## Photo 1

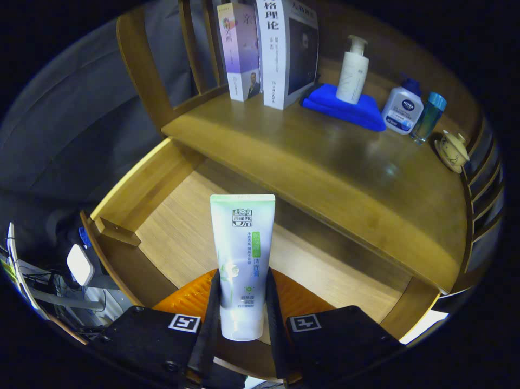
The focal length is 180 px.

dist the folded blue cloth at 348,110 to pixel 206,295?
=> approximately 29.8 cm
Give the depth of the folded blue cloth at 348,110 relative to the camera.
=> approximately 21.3 cm
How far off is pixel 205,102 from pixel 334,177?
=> approximately 26.4 cm
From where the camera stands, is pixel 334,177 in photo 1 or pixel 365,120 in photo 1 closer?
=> pixel 334,177 in photo 1
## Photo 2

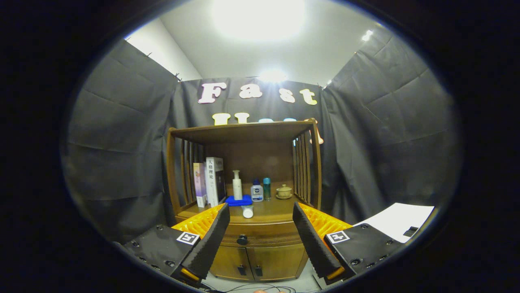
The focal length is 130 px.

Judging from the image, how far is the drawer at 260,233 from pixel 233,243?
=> approximately 12.4 cm
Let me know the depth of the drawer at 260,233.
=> approximately 38.1 cm
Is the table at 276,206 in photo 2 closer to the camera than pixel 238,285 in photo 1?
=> no
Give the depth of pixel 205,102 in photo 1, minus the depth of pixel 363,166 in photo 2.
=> -59.5 cm
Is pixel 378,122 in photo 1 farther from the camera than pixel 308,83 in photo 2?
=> no
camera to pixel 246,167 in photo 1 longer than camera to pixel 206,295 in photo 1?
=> yes
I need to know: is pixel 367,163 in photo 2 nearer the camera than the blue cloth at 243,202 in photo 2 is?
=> no
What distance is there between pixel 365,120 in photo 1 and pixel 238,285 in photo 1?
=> approximately 28.3 cm
